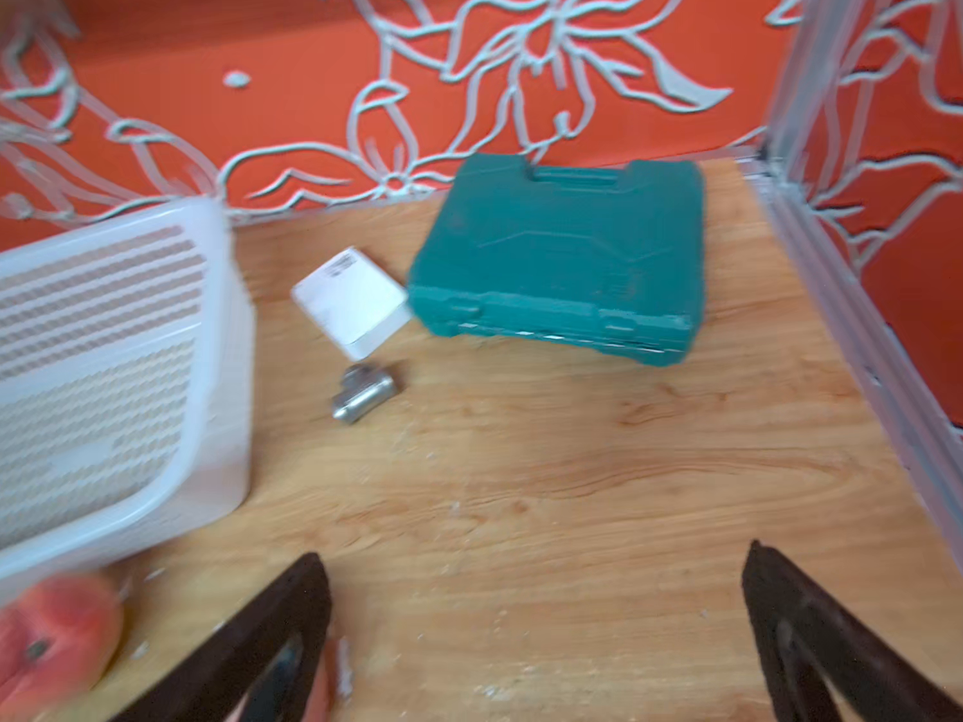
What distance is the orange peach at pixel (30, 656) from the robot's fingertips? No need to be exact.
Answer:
approx. 0.33 m
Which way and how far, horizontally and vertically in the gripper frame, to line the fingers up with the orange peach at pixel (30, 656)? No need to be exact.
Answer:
left 0.28 m, down 0.17 m
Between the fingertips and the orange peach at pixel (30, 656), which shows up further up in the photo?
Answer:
the fingertips
